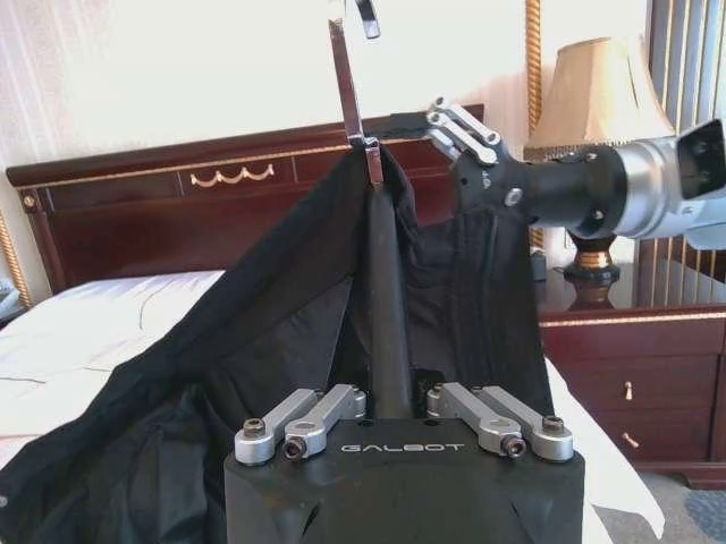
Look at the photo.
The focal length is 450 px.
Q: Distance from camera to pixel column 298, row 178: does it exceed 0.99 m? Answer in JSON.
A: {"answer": true}
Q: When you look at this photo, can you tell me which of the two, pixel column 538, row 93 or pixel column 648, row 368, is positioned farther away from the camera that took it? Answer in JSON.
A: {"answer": "pixel column 538, row 93"}
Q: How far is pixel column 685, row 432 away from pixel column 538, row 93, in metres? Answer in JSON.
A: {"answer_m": 1.2}
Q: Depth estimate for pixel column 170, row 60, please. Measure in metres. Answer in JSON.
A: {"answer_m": 1.7}
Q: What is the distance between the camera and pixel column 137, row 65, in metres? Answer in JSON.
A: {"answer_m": 1.7}
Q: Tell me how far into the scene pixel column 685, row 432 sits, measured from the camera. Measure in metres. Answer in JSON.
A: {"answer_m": 1.3}
